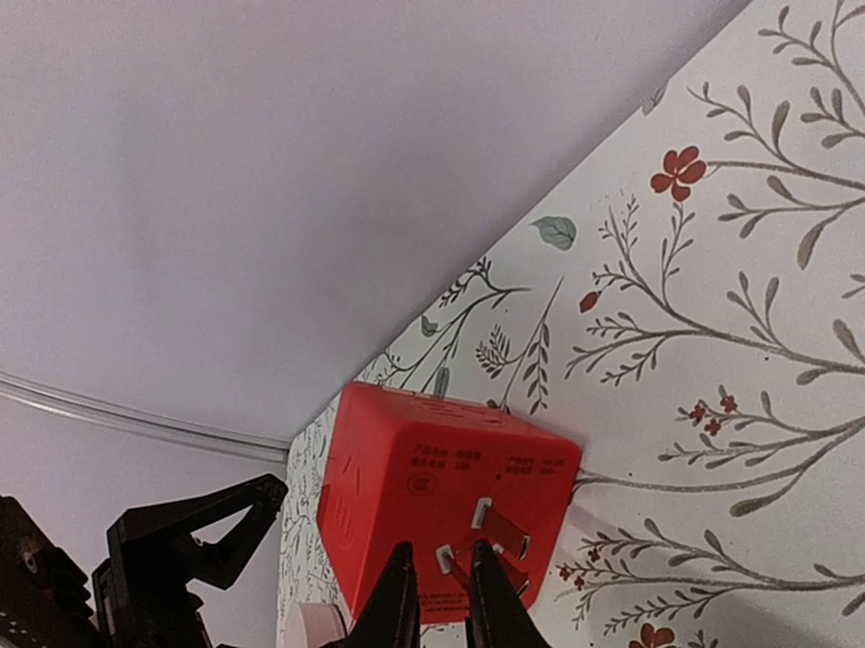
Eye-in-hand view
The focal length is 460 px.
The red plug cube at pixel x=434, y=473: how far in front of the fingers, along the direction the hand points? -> 0.8 in
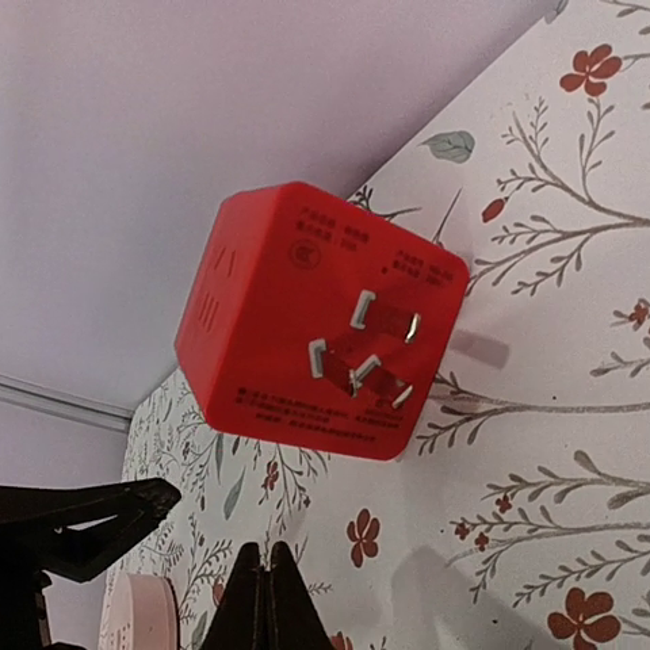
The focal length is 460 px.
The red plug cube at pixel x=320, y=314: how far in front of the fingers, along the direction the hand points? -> 1.3 in
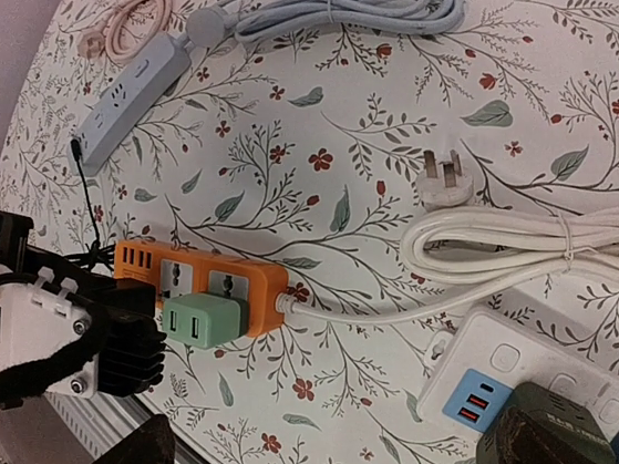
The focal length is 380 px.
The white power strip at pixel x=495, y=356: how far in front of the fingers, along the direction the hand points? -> 3.5 in
